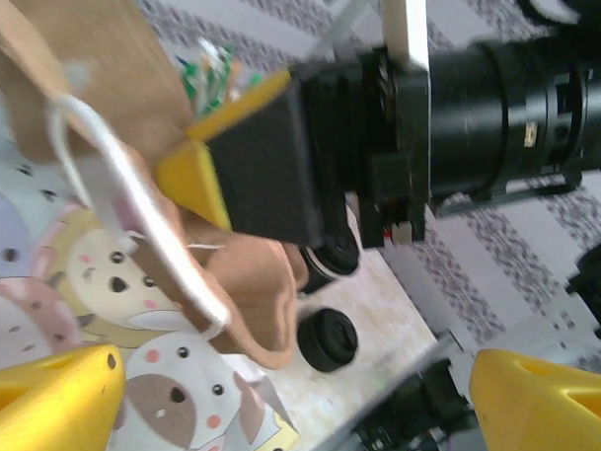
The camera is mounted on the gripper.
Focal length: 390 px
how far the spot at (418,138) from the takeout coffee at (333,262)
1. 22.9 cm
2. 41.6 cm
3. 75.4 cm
2.
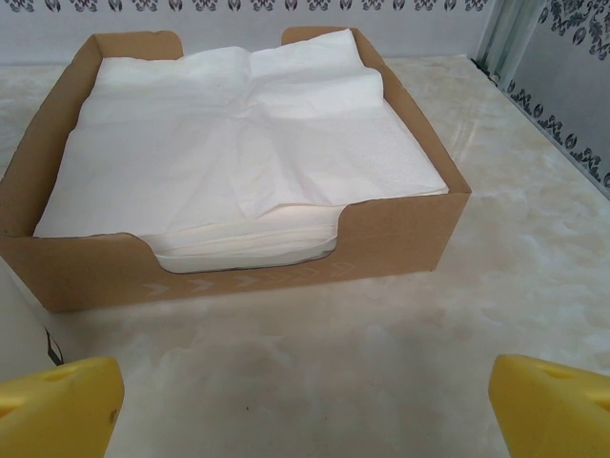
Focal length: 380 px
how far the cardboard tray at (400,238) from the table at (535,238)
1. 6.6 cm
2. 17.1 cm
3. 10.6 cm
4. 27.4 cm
3.
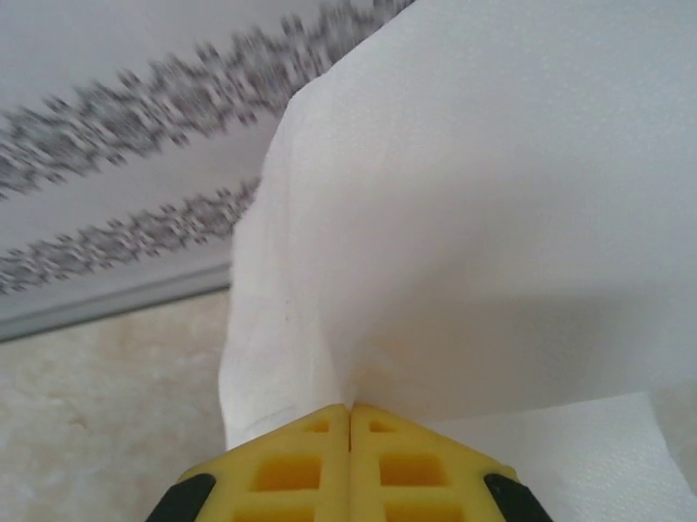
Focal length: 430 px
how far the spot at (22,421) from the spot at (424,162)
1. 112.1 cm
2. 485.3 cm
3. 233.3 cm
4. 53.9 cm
4.
